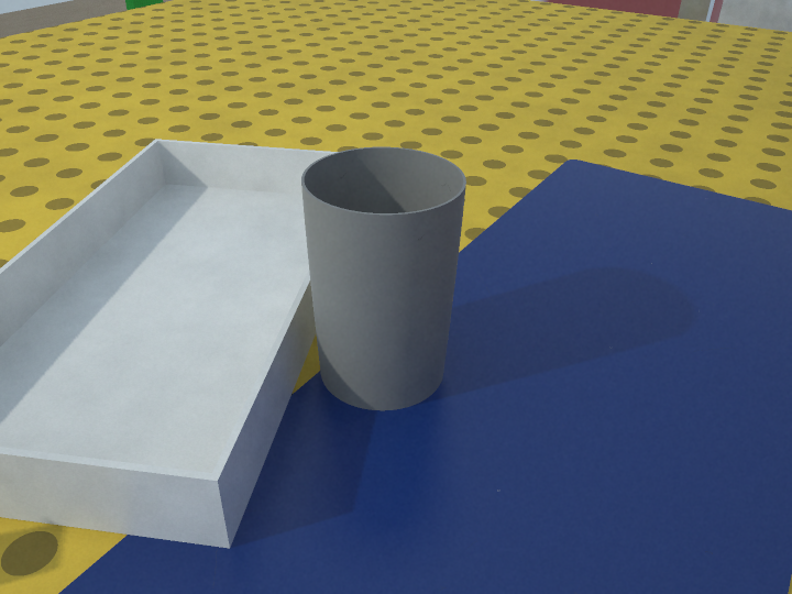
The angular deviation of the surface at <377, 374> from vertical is 3 degrees.
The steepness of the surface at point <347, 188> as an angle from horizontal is 88 degrees.
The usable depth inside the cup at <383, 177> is 0.092 m.
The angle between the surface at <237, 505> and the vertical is 0 degrees.
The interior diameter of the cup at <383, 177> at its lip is 0.063 m.
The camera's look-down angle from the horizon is 34 degrees.
